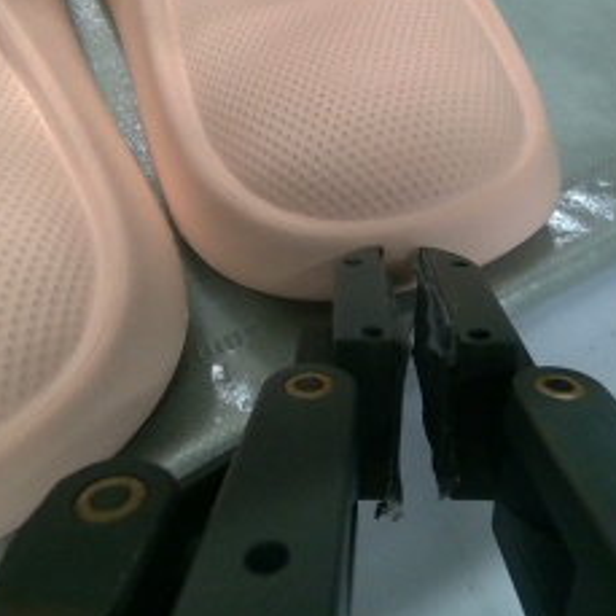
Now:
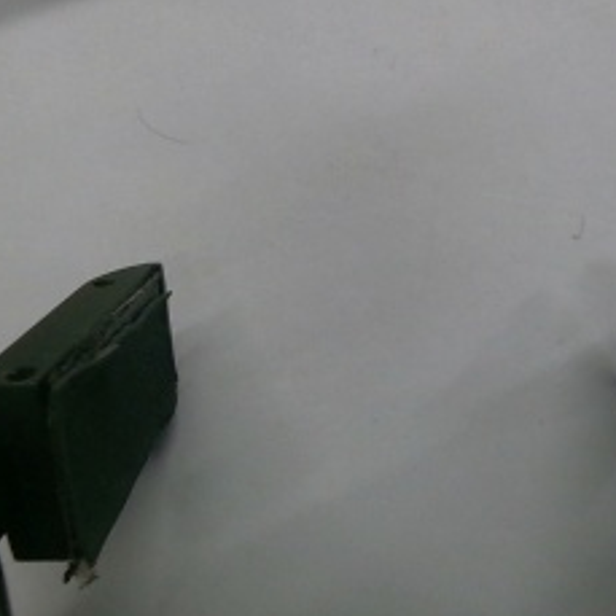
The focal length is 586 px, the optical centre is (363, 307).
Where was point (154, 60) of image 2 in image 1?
out of view
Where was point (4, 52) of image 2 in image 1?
out of view
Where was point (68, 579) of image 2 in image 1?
on the gripper
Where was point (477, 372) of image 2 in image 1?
out of view
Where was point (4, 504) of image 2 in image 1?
on the gripper
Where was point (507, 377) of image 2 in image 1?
out of view
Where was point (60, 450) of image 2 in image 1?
on the gripper
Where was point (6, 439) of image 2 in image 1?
on the gripper
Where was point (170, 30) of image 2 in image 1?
out of view
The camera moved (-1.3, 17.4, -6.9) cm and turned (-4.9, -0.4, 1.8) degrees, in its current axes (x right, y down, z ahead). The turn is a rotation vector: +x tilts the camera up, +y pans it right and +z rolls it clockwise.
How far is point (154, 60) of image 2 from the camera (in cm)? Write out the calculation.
Same point in image 1: out of view, so can't triangulate
Depth ≈ 13.9 cm
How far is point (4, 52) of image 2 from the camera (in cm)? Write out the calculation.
Same point in image 1: out of view, so can't triangulate
Depth ≈ 13.9 cm
